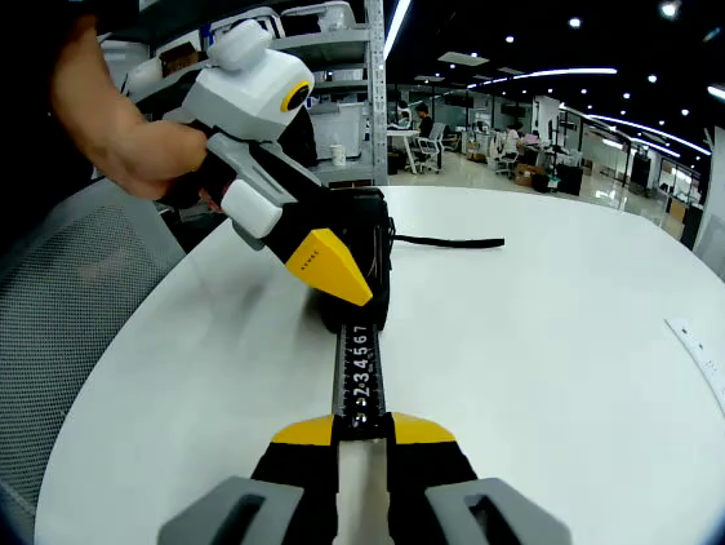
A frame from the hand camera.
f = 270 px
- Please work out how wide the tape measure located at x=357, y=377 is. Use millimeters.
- 25 millimeters
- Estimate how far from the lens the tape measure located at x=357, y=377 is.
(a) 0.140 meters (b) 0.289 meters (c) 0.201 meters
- a
